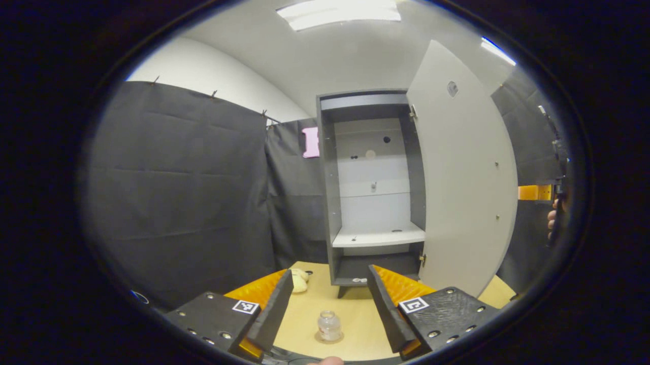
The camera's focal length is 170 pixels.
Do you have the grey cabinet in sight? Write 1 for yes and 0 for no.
1

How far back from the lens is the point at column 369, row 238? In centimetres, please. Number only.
59.1

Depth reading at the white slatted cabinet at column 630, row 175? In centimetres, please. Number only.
White slatted cabinet not found

